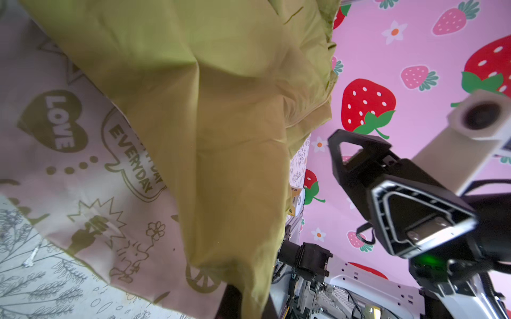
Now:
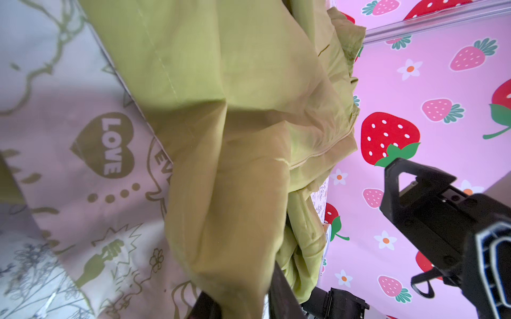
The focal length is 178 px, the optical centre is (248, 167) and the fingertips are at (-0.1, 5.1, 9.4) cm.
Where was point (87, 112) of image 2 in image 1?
[29, 90]
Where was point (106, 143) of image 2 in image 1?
[53, 119]
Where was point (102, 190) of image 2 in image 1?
[58, 163]
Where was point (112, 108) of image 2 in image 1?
[56, 86]
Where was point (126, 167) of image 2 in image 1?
[79, 141]
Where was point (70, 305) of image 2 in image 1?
[53, 256]
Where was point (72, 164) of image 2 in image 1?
[22, 140]
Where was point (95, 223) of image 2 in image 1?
[61, 193]
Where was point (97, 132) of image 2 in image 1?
[41, 109]
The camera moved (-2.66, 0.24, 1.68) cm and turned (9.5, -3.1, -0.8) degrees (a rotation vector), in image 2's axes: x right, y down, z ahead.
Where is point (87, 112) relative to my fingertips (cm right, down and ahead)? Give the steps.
Same point in image 1: (29, 90)
Lens distortion: small
Without the rotation = (29, 90) rotated by (-9.5, 3.1, 0.8) degrees = (63, 124)
Shift in x = 63 - 87 = -24 px
Pixels from centre = 63 - 248 = -185 px
Depth = (focal length * move right - pixels from centre * move ahead) / shift = (178 * (-2.66) - (-185) * 1.68) / (-24) = (-473.48 - (-310.8)) / (-24) = -162.68 / (-24) = 6.8 cm
Right of the camera = (x - centre x) * depth / focal length = (87 - 248) * 6.8 / 178 = -6.2 cm
Down from the camera = (y - centre y) * depth / focal length = (112 - 167) * 6.8 / 178 = -2.1 cm
Offset = (right, down, depth) - fingertips = (-6.2, -2.1, 6.8) - (-0.1, 5.1, 9.4) = (-6.1, -7.2, -2.6) cm
Would closing now pinch that exact spot? no
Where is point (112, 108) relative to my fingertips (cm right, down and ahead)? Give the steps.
Same point in image 1: (56, 86)
Lens distortion: small
Without the rotation = (56, 86) rotated by (-9.5, 3.1, 0.8) degrees = (86, 120)
Shift in x = 86 - 112 = -26 px
Pixels from centre = 86 - 248 = -162 px
Depth = (focal length * move right - pixels from centre * move ahead) / shift = (178 * (-2.66) - (-162) * 1.68) / (-26) = (-473.48 - (-272.16)) / (-26) = -201.32 / (-26) = 7.7 cm
Right of the camera ≈ -5.9 cm
Down from the camera ≈ -2.4 cm
Offset = (right, down, depth) - fingertips = (-5.9, -2.4, 7.7) - (-0.1, 5.1, 9.4) = (-5.8, -7.5, -1.7) cm
Would closing now pinch that exact spot? no
